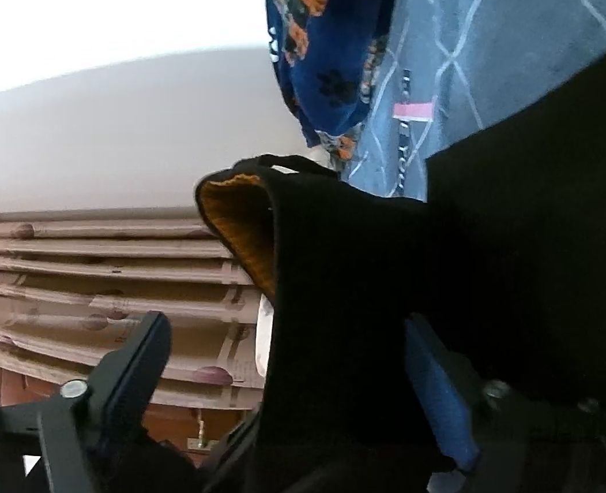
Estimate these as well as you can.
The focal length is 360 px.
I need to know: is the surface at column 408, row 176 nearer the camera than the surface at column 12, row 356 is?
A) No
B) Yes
B) Yes
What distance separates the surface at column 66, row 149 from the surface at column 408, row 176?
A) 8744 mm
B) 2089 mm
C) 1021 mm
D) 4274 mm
C) 1021 mm
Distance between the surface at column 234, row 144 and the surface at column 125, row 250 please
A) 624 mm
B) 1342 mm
A) 624 mm
